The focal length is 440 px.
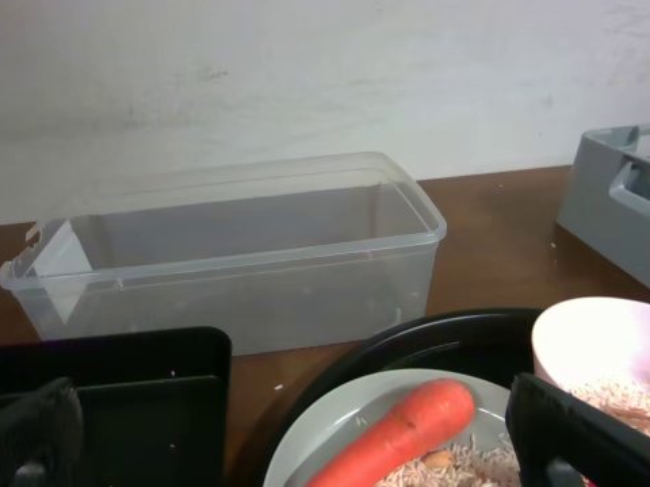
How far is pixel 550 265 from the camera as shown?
0.452m

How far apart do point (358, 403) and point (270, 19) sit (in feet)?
1.463

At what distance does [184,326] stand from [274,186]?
0.595 ft

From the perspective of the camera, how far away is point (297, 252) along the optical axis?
0.306m

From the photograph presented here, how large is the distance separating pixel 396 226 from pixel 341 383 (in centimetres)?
16.6

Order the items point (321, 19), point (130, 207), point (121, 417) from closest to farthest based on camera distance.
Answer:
1. point (121, 417)
2. point (130, 207)
3. point (321, 19)

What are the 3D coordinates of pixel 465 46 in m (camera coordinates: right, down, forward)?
(0.179, -0.252, 0.572)

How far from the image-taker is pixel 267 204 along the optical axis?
18.14 inches

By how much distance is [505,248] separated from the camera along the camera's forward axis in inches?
19.01

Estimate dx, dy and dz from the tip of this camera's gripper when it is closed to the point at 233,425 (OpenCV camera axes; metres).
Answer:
(-0.056, 0.090, 0.201)

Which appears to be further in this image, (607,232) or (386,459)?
(607,232)

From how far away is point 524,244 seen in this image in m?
0.490

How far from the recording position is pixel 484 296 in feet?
1.350

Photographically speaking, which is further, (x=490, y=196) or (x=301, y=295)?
(x=490, y=196)

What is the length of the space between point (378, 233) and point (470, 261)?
0.098 meters

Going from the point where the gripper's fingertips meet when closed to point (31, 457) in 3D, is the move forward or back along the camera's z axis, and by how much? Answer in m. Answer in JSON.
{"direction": "back", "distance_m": 0.020}

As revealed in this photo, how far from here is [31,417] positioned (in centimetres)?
7.5

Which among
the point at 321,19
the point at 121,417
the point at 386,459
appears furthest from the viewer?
the point at 321,19

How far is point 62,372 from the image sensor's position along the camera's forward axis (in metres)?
0.313

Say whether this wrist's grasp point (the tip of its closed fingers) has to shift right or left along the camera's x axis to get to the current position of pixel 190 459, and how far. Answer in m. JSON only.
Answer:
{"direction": "left", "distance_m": 0.078}

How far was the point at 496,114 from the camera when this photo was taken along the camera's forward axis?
2.034 feet

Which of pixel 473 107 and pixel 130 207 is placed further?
pixel 473 107

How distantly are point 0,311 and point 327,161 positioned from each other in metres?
0.361

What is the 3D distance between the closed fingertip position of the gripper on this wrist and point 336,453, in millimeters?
176

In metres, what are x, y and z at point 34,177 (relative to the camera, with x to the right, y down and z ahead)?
(-0.384, -0.087, 0.556)

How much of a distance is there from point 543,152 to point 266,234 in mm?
441

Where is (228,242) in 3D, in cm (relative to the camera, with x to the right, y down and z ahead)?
(-10.6, -0.1, 47.5)
